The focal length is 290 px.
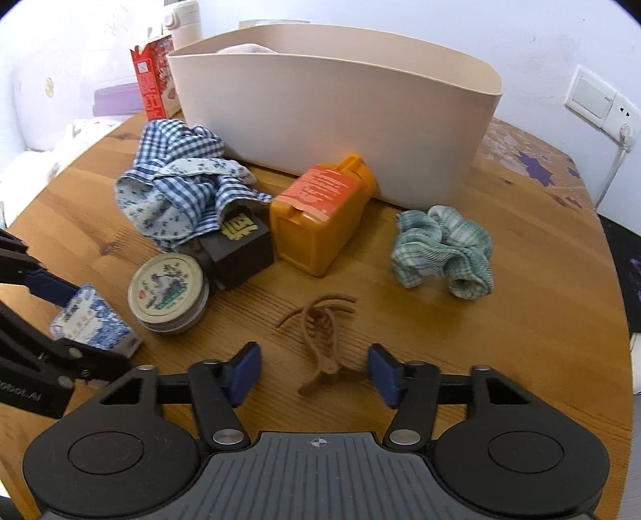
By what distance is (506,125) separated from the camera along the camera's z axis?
372 millimetres

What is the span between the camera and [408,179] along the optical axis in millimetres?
199

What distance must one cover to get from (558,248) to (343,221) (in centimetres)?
21.8

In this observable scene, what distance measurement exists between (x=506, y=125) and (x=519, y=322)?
1.263ft

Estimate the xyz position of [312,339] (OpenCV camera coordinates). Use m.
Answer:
(0.001, 0.029, 0.162)

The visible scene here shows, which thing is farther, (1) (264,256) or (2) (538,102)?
(2) (538,102)

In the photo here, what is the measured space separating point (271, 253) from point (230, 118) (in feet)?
0.406

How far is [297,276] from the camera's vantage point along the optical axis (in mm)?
197

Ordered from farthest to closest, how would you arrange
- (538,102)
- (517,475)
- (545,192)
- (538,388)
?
(538,102)
(545,192)
(538,388)
(517,475)

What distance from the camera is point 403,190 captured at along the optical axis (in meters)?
0.209

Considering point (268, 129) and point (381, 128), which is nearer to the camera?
point (381, 128)

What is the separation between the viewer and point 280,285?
193 millimetres

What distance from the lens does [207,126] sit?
0.235 meters

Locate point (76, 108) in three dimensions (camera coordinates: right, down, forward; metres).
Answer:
(-0.785, -0.593, 0.666)

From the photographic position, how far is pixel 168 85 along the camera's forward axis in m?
0.326

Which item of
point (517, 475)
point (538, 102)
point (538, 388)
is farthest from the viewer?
point (538, 102)

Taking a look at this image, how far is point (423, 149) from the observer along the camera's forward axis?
0.566ft

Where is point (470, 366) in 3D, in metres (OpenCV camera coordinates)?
(0.095, 0.049, 0.162)

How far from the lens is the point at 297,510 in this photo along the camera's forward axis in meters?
0.040

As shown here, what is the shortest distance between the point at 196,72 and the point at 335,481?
10.31 inches

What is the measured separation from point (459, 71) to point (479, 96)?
7.06 inches

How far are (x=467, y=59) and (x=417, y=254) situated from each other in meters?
0.254

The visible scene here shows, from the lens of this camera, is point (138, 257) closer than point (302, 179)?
No
